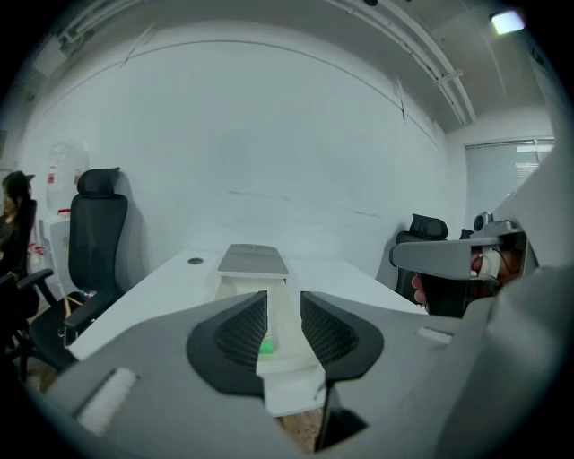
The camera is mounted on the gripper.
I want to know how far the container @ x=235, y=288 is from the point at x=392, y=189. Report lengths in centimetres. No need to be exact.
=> 116 cm.
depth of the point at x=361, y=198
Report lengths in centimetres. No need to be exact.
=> 78 cm.
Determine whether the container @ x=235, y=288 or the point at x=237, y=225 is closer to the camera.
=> The container @ x=235, y=288.
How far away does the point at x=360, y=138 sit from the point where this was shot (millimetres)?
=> 720 mm.
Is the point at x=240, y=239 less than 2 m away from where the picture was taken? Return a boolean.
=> True
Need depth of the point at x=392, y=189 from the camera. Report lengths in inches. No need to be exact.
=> 33 in.
